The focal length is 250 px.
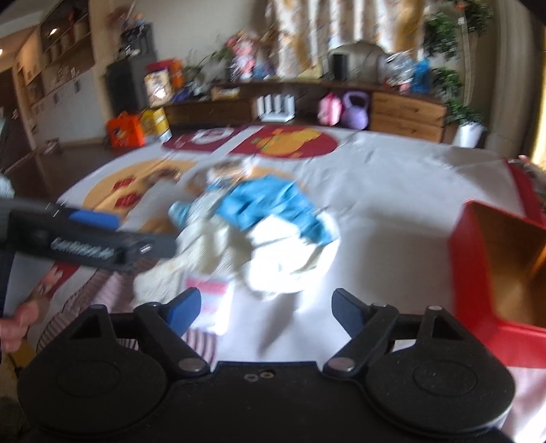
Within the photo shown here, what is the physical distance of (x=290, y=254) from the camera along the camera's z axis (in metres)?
0.244

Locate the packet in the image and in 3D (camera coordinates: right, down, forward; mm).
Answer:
[212,300], at (-50, 61, 220)

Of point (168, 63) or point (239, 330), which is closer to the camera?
point (239, 330)

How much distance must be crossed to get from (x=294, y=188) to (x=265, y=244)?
0.322 feet

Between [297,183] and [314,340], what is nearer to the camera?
[314,340]

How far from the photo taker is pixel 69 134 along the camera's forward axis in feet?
8.789

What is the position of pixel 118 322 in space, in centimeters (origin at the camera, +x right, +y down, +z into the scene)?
(-5.4, 3.3, 7.7)

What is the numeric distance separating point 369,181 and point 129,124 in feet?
7.857

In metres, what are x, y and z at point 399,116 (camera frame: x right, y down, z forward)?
(0.849, -0.748, 1.363)

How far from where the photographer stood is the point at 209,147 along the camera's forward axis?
568 mm

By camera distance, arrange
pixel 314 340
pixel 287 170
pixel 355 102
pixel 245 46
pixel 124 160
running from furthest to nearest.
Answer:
pixel 245 46 > pixel 355 102 > pixel 124 160 > pixel 287 170 > pixel 314 340

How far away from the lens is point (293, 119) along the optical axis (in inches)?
70.57

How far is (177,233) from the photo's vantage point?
1.038ft

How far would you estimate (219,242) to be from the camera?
251mm

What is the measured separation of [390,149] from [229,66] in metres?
1.739

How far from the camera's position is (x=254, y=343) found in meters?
0.206

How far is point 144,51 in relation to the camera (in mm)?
1872

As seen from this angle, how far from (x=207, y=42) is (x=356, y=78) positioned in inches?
52.45
